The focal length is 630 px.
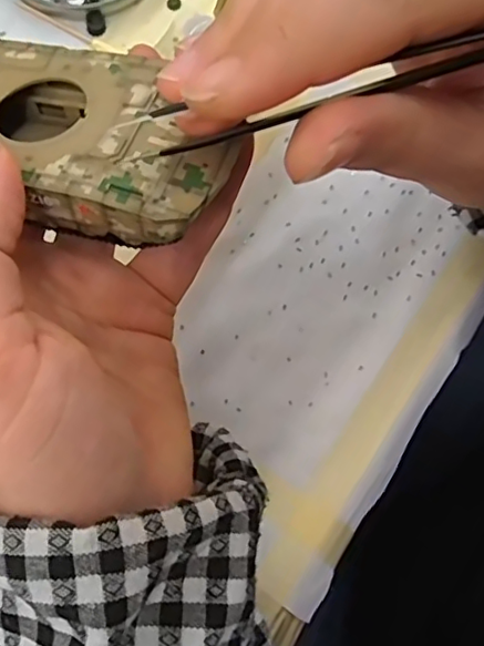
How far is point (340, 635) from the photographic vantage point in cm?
41.6

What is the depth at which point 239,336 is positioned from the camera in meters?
0.25

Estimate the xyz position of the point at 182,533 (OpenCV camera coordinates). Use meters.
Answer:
(-0.013, 0.044, 0.130)

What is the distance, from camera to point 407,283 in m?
0.26

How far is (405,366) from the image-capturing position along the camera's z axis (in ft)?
0.83

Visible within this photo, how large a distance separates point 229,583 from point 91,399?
52 mm

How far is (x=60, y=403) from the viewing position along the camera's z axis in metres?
0.13

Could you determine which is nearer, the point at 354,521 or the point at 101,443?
the point at 101,443

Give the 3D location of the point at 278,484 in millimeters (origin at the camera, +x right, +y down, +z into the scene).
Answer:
(12, 59, 234)

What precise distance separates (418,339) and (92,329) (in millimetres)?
137

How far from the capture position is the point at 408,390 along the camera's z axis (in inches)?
9.94

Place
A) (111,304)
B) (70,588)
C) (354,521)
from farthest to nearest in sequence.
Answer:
(354,521)
(111,304)
(70,588)

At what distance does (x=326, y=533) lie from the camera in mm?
234

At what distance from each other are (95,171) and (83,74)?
3.7 centimetres

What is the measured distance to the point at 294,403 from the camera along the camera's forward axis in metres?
0.24

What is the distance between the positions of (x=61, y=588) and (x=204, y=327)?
136 millimetres

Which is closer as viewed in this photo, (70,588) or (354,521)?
(70,588)

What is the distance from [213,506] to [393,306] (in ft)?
0.46

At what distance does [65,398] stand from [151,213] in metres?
0.04

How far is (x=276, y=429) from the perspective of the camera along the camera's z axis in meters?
0.24

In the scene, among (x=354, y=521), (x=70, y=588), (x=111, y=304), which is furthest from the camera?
(x=354, y=521)

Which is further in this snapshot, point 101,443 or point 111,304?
point 111,304

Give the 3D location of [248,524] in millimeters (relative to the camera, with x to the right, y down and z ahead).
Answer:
(1, 46, 145)
